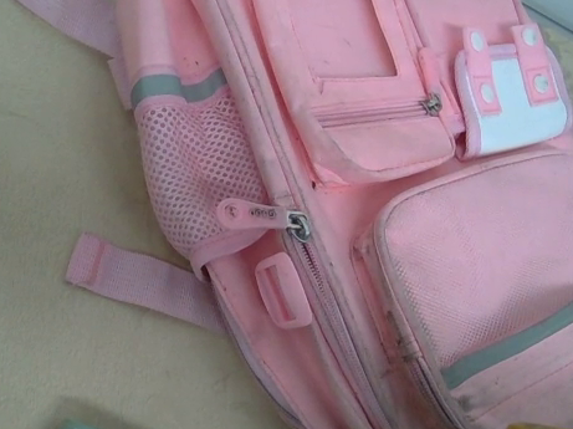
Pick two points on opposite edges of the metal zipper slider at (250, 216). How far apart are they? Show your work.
Physical size ≈ 4.1 cm
Edge pixels: (216, 211), (308, 227)
Size in pixels = sqrt((308 - 216)^2 + (227 - 211)^2) = 93 px
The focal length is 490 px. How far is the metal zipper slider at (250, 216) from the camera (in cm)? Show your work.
Depth = focal length * physical size / size in pixels = 490 * 4.1 / 93 = 21.6 cm
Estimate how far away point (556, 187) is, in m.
0.302
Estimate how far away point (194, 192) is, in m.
0.220
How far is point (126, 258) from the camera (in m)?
0.243
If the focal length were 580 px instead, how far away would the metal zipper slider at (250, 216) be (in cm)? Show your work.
Depth = focal length * physical size / size in pixels = 580 * 4.1 / 93 = 25.6 cm
